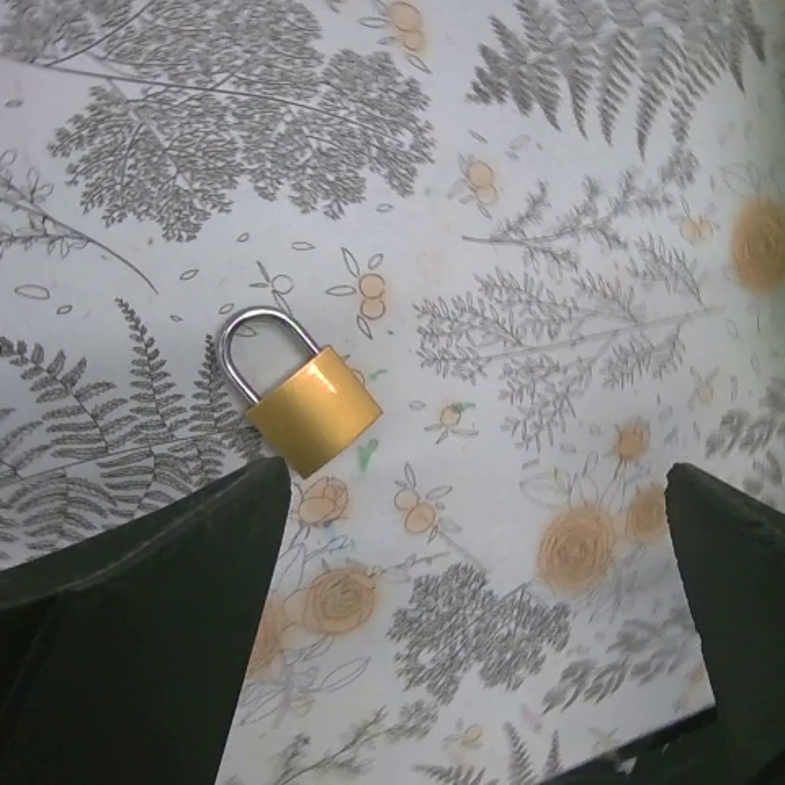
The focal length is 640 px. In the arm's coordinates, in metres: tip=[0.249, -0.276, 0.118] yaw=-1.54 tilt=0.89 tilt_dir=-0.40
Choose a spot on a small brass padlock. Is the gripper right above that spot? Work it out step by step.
Small brass padlock: at (314, 416)
Where the gripper would land: (367, 430)
Error right in the image ≈ -0.018 m
Error up in the image ≈ 0.006 m
Image right, in the arm's axes = (cos(yaw), sin(yaw)) = (cos(-1.54), sin(-1.54)) = (0.031, -1.000)
Image up, in the arm's axes = (-sin(yaw), cos(yaw)) = (1.000, 0.031)
Move = error right × image right + error up × image up = -0.018 × (0.031, -1.000) + 0.006 × (1.000, 0.031) = (0.005, 0.018) m
New position = tip + move = (0.249, -0.276) + (0.005, 0.018) = (0.254, -0.258) m
Length of the move = √(0.005² + 0.018²) = 0.019 m
Lined up (within 0.02 m)? 0.019 < 0.02, so yes
